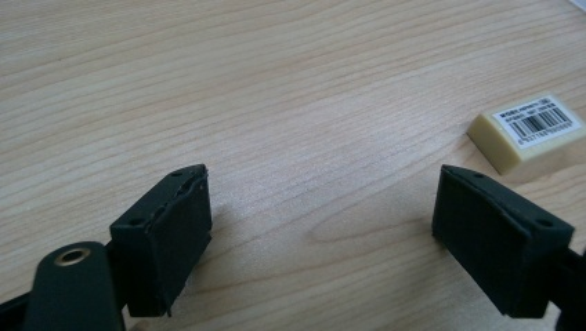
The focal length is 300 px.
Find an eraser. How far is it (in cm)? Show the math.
Position in the image: (517, 134)
Edges: (517, 105), (538, 160)
Span in the image = sqrt((538 - 517)^2 + (160 - 105)^2) = 59 px
True span: about 2.2 cm
Distance = focal length * true span / span in the image = 300 * 2.2 / 59 = 11.2 cm
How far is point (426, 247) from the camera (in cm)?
10.0
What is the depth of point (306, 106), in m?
0.129
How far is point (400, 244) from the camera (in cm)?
10.1
